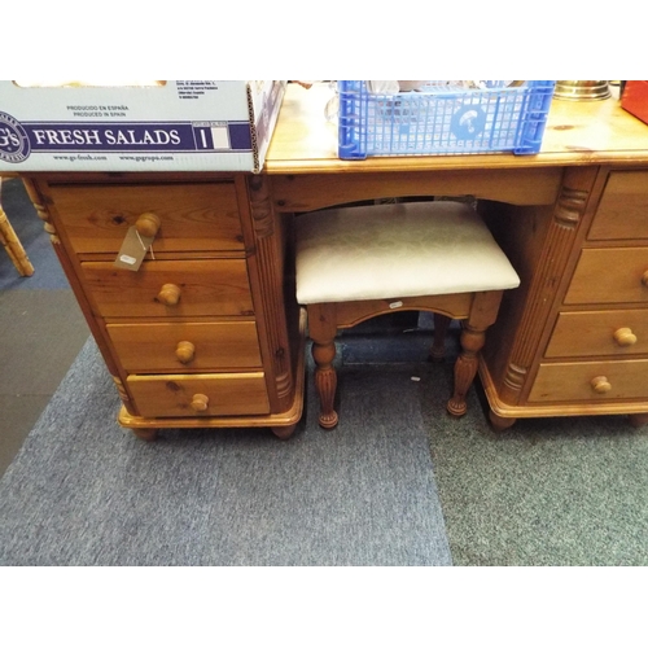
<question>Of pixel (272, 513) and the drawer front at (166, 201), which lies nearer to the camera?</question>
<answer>The drawer front at (166, 201)</answer>
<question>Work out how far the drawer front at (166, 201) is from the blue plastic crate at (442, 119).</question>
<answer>0.55 meters</answer>
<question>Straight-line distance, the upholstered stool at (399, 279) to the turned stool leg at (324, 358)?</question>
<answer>0.30 meters</answer>
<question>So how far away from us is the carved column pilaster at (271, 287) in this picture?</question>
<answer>1.42 meters</answer>
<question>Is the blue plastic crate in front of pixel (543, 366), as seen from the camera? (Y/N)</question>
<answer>Y</answer>
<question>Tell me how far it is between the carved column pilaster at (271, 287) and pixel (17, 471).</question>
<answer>0.85 meters</answer>
